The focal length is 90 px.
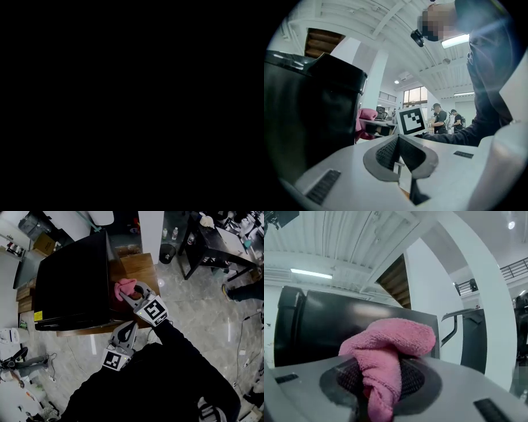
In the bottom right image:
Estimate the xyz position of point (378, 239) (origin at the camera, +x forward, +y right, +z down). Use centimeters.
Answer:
(131.4, -28.8, -152.2)

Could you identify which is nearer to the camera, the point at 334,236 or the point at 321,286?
the point at 334,236

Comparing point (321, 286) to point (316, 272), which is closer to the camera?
point (316, 272)

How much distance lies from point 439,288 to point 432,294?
52.0 centimetres

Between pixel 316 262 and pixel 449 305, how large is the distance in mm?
3612

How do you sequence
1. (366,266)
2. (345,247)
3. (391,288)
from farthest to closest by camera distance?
1. (391,288)
2. (366,266)
3. (345,247)

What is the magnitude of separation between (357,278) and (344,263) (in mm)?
816

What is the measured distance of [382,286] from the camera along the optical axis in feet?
8.889

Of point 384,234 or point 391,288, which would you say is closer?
point 384,234

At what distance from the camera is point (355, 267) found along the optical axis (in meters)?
1.909

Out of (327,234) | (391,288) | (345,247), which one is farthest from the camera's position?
(391,288)

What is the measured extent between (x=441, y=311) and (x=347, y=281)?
292.4 centimetres

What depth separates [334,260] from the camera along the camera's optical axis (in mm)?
1560

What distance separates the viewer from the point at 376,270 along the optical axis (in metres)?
1.960

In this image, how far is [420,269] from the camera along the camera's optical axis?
1.568 metres

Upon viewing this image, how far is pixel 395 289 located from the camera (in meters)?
2.789

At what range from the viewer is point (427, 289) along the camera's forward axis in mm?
1583

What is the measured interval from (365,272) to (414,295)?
63.90 inches

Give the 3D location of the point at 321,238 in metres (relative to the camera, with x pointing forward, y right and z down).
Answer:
(0.916, -1.432, -1.564)

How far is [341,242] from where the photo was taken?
1186 mm

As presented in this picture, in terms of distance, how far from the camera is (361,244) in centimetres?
137.9

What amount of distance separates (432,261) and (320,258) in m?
3.075

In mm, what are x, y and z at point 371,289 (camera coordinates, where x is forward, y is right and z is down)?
(3117, -940, -1022)
